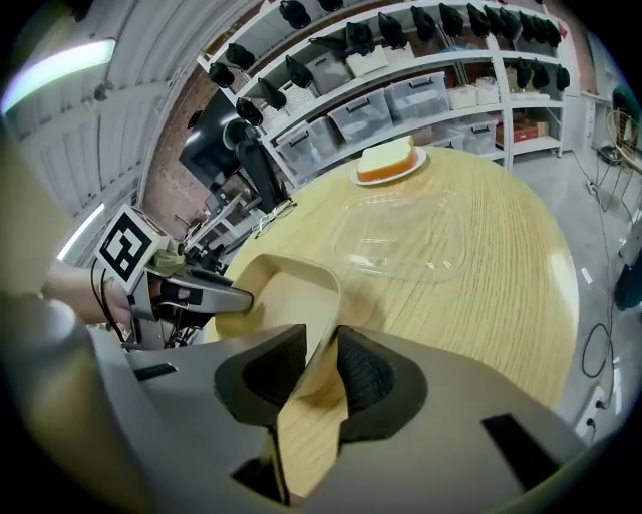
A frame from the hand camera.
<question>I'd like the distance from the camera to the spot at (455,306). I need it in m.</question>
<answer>About 0.09 m.</answer>
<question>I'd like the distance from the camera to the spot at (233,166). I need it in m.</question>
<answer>About 1.42 m.</answer>
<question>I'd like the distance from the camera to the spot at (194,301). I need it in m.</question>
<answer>About 0.13 m.</answer>
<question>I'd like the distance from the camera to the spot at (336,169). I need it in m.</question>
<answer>About 0.40 m.</answer>
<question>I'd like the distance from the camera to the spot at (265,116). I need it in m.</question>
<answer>About 0.91 m.</answer>
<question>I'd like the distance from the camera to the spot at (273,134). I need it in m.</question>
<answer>About 1.00 m.</answer>
